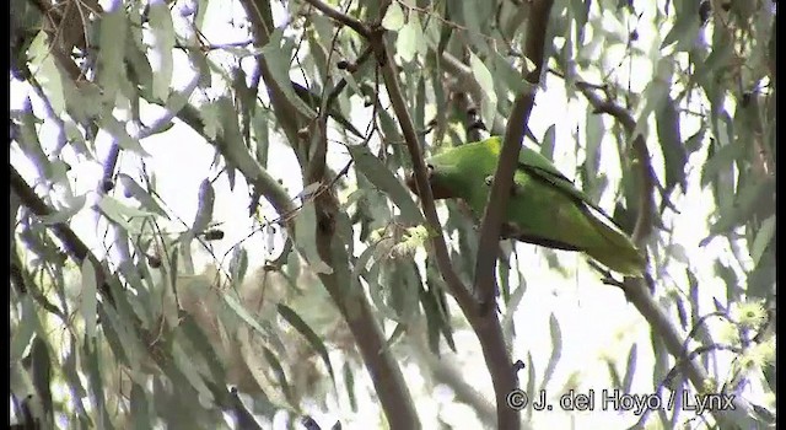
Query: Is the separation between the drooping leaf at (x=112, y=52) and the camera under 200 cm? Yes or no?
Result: Yes.
